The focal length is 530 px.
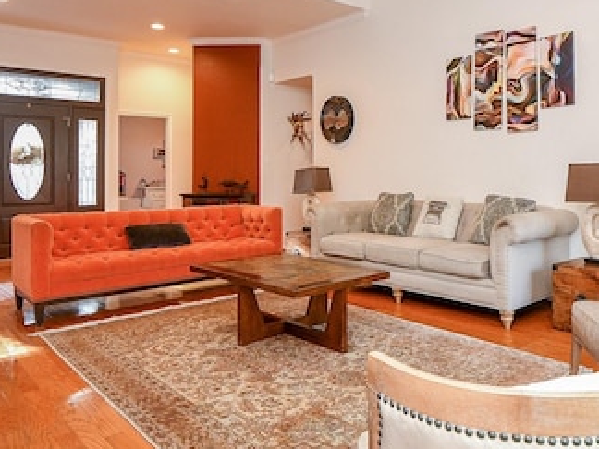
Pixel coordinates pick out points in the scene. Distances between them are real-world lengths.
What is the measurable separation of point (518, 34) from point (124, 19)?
486 cm

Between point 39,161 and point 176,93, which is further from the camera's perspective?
point 176,93

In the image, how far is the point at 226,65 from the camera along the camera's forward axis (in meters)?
7.74

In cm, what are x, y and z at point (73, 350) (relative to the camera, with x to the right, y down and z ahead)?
(-132, 74, 371)

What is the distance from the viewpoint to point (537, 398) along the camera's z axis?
656 millimetres

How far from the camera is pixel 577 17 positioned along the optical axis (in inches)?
153

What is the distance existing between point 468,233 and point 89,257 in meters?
3.11

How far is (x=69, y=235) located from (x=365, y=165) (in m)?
3.05

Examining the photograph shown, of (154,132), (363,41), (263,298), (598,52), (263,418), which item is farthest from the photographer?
(154,132)

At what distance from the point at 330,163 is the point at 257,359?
3895 millimetres

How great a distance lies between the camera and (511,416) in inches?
26.3

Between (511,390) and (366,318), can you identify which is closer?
(511,390)

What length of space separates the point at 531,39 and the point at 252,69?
4.34 metres

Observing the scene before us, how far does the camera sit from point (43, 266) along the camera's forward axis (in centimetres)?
429

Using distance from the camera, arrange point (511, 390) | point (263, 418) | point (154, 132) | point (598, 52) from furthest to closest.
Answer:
point (154, 132) > point (598, 52) > point (263, 418) > point (511, 390)

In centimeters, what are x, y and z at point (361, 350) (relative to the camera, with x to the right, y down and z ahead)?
(40, 76, 337)

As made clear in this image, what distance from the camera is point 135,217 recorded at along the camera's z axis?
17.0 feet

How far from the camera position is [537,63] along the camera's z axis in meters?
4.21

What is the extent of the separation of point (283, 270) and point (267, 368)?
2.13 ft

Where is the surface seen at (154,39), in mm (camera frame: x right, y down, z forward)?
(-1998, -2660, 7905)

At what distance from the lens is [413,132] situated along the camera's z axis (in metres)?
5.54

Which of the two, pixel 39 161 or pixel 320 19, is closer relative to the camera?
pixel 320 19

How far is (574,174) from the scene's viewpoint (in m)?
3.59
